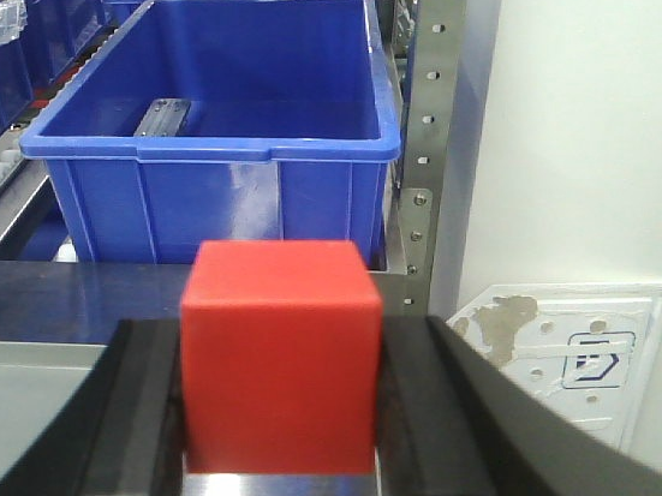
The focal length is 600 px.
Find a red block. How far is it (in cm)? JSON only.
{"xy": [281, 316], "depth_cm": 9.2}
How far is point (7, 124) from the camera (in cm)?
91.5
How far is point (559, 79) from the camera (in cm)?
69.1
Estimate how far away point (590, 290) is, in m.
0.803
